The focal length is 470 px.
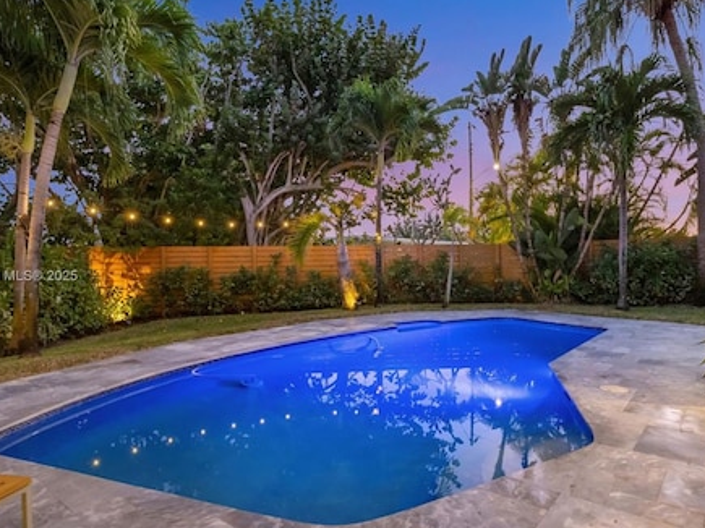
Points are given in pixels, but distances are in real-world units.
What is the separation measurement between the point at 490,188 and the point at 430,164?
2522 millimetres

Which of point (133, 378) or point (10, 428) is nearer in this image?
point (10, 428)

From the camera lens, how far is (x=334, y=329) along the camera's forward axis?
9.89 meters

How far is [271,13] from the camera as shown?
1545 centimetres

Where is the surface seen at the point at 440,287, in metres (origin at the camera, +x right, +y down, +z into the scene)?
(2.59, 0.69, 13.30)

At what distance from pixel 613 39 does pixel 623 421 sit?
10056mm

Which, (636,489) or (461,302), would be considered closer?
(636,489)

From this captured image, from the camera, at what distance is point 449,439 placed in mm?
4461

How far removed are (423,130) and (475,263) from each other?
4135 mm

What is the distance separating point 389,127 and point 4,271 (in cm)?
871

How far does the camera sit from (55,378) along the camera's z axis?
20.9ft

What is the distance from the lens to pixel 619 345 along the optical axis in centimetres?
715

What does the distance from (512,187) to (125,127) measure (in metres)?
10.9

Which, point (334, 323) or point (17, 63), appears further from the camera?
point (334, 323)

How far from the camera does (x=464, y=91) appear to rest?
40.9ft

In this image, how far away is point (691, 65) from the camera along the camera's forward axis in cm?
1034

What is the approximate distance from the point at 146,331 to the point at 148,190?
5.78m

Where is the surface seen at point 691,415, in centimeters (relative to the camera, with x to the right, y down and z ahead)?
(313, 140, 401)

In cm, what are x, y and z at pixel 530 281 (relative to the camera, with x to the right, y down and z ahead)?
(503, 48, 1264)

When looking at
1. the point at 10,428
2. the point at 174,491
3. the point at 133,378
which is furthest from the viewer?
the point at 133,378

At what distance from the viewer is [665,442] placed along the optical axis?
3462 mm

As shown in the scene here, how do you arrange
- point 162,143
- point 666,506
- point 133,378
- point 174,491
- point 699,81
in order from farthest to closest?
point 162,143 > point 699,81 > point 133,378 > point 174,491 > point 666,506

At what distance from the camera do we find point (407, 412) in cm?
540
